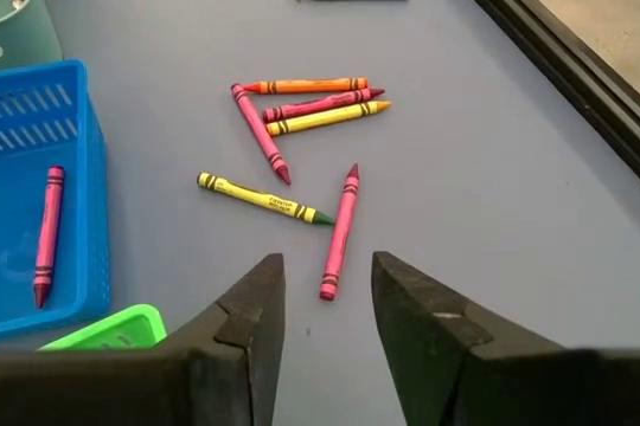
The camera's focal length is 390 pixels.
need to line the fingers up with the yellow crayon near column 213, row 182, which way, left or right? Reply in plain English.
Answer: For the yellow crayon near column 213, row 182, it's left.
Relative to the gripper, how far over to the left or right is the blue basket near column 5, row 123 in centimetres? Reply in plain English.
Answer: Just about 19.1 cm to the left.
Please check if the fingers are aligned to the pink crayon near column 330, row 284 within 4 cm.
Answer: No
Is the target, the red crayon near column 52, row 197, left or right of where the fingers are? Reply in plain English.
Answer: For the red crayon near column 52, row 197, it's left.
How far is the yellow crayon near column 213, row 182 beyond where the jaws currently end, along the gripper axis in centimetres? Reply in plain English.
Answer: It's 13.9 cm.
